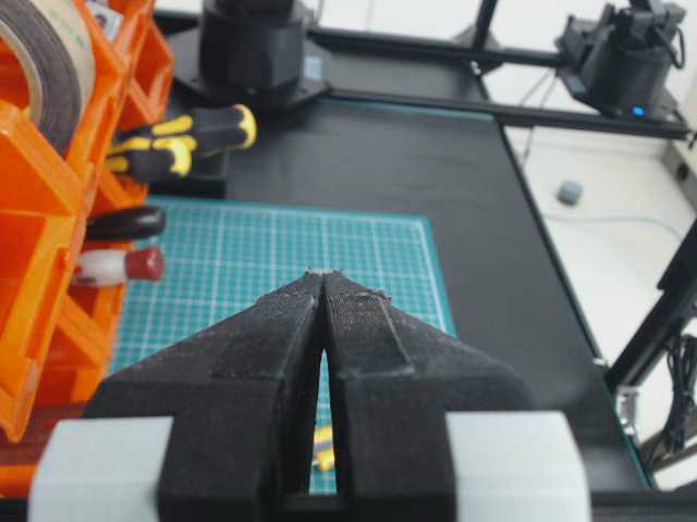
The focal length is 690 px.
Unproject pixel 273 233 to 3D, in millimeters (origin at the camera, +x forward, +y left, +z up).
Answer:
(622, 55, 21)

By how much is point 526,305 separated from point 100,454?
22.87 inches

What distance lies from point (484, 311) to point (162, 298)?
267mm

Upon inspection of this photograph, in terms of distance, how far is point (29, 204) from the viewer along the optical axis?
0.317 meters

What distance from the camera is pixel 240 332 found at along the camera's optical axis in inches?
3.22

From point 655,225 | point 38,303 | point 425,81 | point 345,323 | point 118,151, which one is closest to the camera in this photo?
point 345,323

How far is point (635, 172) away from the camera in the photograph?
2.301 meters

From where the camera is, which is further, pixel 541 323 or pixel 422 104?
pixel 422 104

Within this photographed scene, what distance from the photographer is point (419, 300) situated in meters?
0.583

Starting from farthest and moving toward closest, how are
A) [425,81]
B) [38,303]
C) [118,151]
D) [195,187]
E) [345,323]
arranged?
[425,81]
[195,187]
[118,151]
[38,303]
[345,323]

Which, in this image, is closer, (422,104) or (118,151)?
(118,151)

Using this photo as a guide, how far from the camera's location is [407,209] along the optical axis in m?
0.682

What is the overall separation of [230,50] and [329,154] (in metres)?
0.152

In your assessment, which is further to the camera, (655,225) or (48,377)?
(655,225)

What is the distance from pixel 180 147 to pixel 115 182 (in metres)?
0.047

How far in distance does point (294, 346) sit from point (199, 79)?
0.726m

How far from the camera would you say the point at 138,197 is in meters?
0.498

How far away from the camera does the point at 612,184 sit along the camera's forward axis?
223.1cm

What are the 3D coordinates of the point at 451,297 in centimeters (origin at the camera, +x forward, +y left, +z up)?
(59.6, -10.0, -3.5)

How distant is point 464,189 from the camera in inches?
28.44

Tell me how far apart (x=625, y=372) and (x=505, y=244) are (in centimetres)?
16.7

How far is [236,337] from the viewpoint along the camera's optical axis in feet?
0.261

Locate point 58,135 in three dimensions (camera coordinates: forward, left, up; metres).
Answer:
(0.341, 0.137, 0.060)
